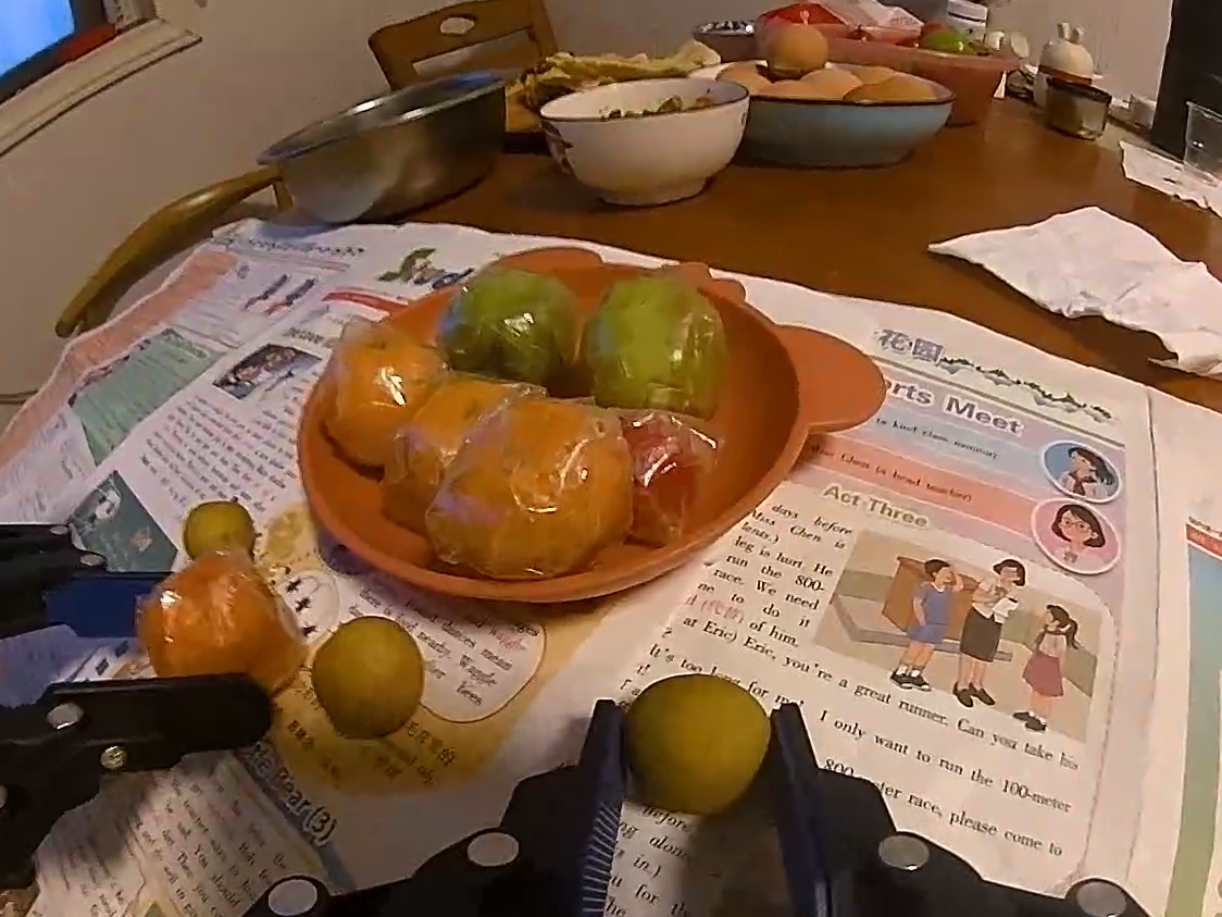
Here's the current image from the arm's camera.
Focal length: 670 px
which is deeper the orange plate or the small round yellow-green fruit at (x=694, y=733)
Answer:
I think the orange plate.
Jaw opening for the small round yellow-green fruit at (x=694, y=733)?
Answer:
1.0 inches wide.
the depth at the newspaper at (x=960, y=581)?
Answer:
Roughly 6.1 inches.
